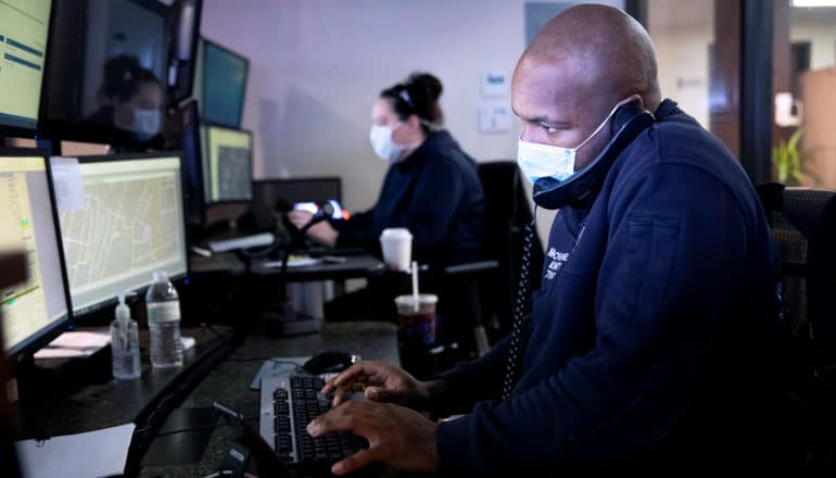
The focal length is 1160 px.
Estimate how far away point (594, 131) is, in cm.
167.7
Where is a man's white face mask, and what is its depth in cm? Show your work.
Position in the image: (554, 154)
Edges: (522, 172), (634, 99)
Size in the image = √((634 - 522)² + (172 - 99)²) = 134 px
Real size ≈ 20.0 cm
Depth = focal length × real size / size in the image = 1160 × 20.0 / 134 = 173.1 cm
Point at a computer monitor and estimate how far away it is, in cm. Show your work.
Position in the image: (123, 227)
Edges: (79, 316), (157, 153)
Size in the image = √((157 - 79)² + (316 - 153)²) = 181 px
Real size ≈ 32.9 cm
Depth = focal length × real size / size in the image = 1160 × 32.9 / 181 = 210.9 cm
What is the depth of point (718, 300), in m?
1.465
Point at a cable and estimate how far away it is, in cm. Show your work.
Position in the image: (520, 313)
Edges: (507, 398), (535, 209)
Size in the image = √((535 - 507)² + (398 - 209)²) = 191 px
Real size ≈ 30.5 cm
Depth = focal length × real size / size in the image = 1160 × 30.5 / 191 = 185.2 cm
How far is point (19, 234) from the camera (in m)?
1.712
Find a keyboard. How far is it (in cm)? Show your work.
Position in the image: (295, 418)
Edges: (262, 378), (334, 462)
Size in the image = √((334 - 262)² + (462 - 378)²) = 111 px
Real size ≈ 16.2 cm
Depth = focal length × real size / size in the image = 1160 × 16.2 / 111 = 169.3 cm
